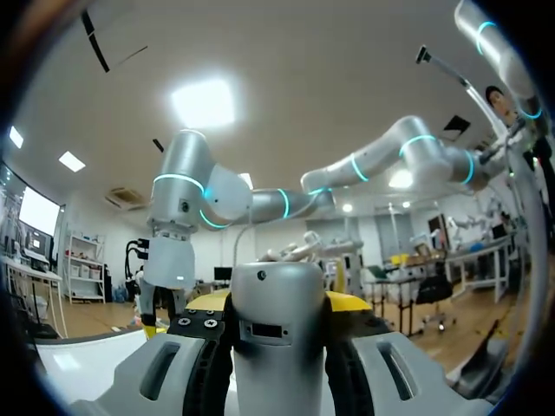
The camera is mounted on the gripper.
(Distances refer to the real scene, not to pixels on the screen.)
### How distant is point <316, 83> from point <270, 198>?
1710mm

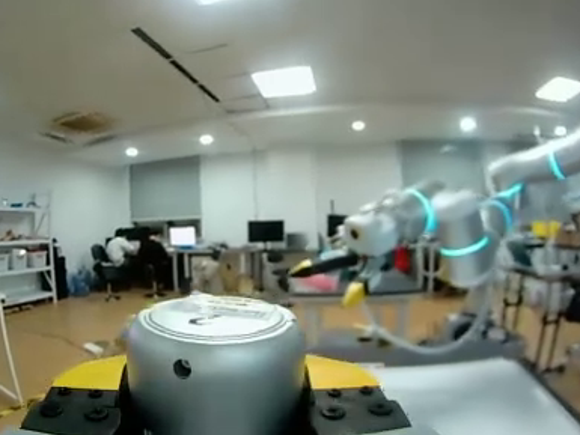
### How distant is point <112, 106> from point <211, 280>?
2462mm

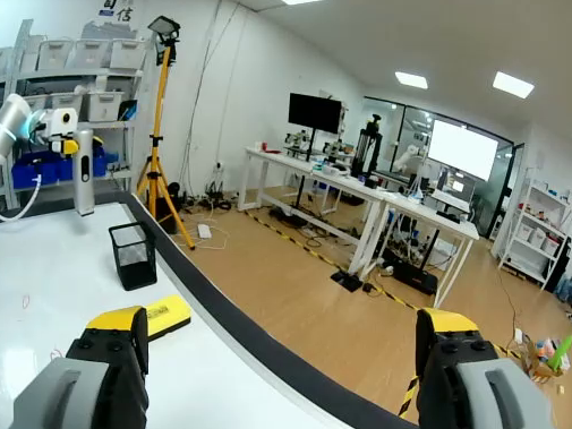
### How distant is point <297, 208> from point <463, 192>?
1922mm

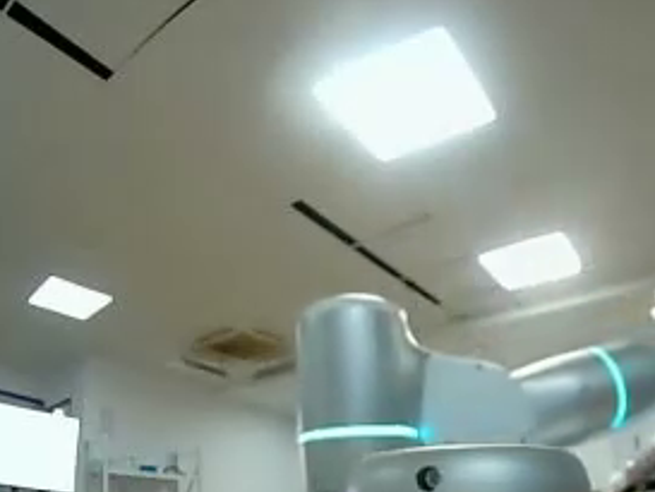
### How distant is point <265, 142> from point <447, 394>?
2151mm

